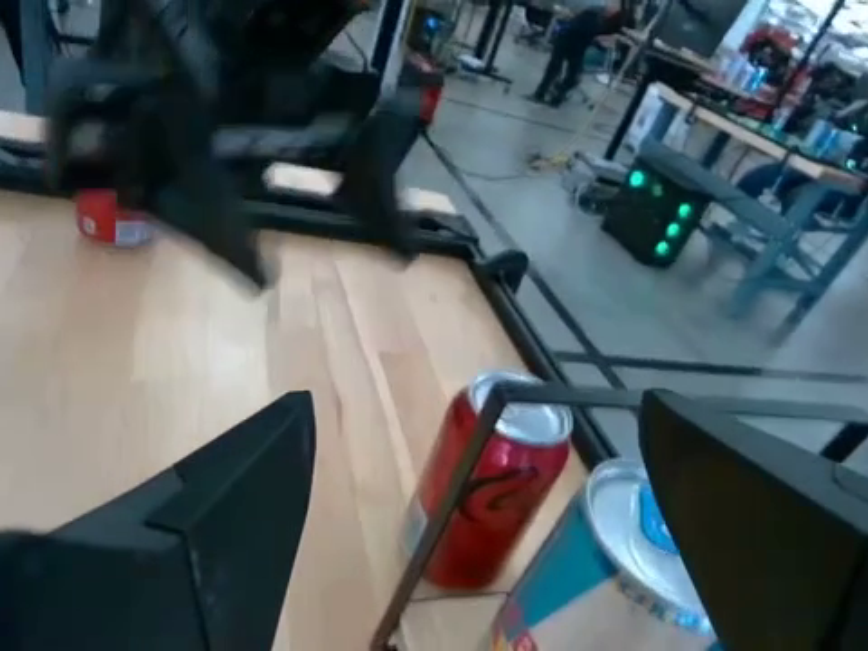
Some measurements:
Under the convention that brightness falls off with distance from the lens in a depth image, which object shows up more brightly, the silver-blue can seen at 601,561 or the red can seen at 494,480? the silver-blue can
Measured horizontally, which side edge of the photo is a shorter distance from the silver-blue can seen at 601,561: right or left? right
